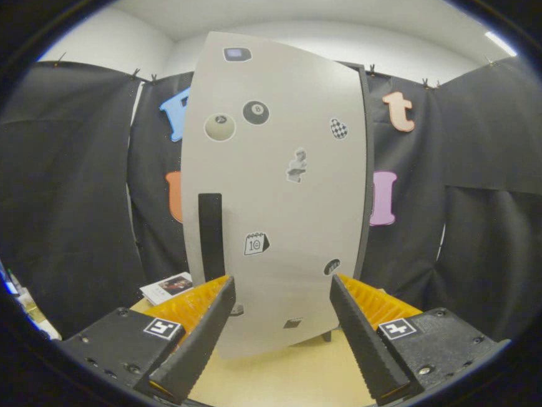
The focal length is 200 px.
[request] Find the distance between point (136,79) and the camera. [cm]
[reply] 87.3 cm
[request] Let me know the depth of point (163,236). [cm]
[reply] 102.4 cm
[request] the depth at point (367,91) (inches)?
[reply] 14.9 in
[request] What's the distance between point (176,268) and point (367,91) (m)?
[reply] 1.252 m
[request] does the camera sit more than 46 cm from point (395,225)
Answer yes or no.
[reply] yes
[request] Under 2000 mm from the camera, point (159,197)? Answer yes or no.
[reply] yes
